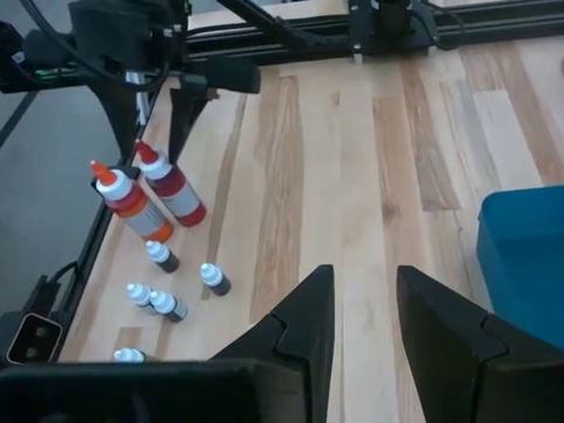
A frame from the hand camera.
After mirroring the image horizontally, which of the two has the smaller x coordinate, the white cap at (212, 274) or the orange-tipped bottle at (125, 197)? the white cap
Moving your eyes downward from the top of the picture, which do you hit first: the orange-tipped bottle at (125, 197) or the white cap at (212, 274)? the orange-tipped bottle
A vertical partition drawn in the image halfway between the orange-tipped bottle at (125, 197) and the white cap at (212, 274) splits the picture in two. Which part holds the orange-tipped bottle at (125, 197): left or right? left
